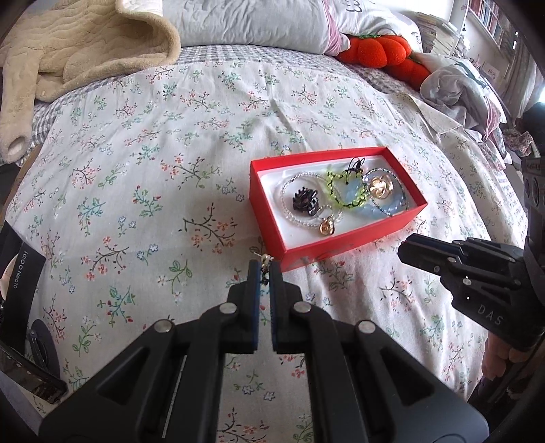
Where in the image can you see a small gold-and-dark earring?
(265, 261)

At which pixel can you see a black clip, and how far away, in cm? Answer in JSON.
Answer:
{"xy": [304, 201], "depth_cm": 18.2}

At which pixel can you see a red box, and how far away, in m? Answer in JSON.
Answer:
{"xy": [269, 218], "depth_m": 0.165}

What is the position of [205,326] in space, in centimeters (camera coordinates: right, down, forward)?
(-2.1, 4.1, 6.7)

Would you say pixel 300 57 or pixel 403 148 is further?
pixel 300 57

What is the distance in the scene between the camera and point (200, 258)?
18.5 cm

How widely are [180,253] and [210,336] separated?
13.4cm

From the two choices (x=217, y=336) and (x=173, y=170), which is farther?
(x=173, y=170)

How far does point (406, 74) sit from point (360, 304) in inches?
36.17

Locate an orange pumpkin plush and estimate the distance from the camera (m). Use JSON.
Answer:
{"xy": [378, 51], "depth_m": 0.516}

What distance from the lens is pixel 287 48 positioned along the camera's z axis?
1.860ft

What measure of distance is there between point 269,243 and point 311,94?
1.184ft

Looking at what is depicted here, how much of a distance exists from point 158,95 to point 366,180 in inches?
15.84

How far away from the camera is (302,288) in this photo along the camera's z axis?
7.34 inches

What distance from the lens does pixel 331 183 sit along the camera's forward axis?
0.654ft

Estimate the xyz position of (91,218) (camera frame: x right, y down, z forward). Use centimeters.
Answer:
(-20.2, 0.4, 18.5)

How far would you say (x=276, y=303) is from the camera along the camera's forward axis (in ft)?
0.271

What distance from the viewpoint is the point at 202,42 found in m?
0.484

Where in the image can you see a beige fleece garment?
(78, 58)

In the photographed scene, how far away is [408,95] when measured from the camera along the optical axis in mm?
432

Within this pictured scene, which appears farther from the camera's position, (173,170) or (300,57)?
(300,57)

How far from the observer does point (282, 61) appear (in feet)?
1.366
